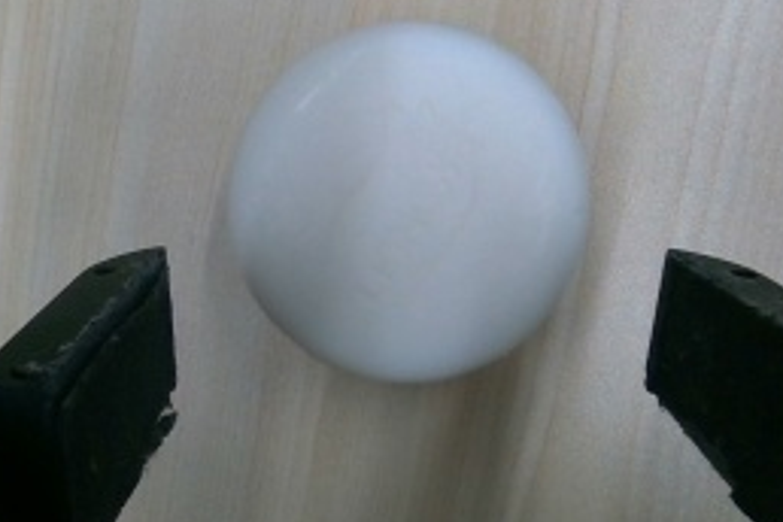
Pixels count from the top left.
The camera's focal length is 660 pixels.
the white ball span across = 2.4 in
